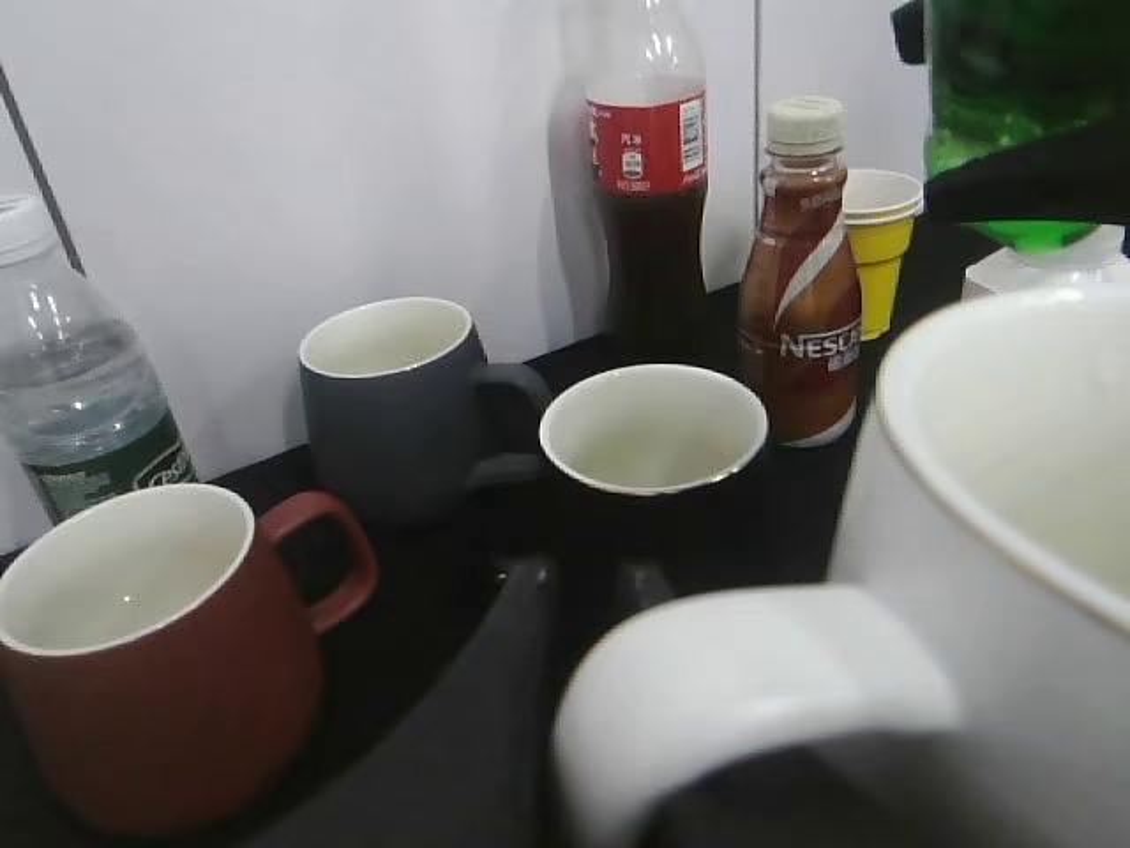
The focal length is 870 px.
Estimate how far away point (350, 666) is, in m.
0.316
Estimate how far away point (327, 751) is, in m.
0.286
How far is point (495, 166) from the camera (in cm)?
44.9
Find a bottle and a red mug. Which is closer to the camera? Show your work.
Bottle: pixel (802, 301), depth: about 38.5 cm
Red mug: pixel (163, 661), depth: about 24.1 cm
Comparison: 24.1 < 38.5
Answer: red mug
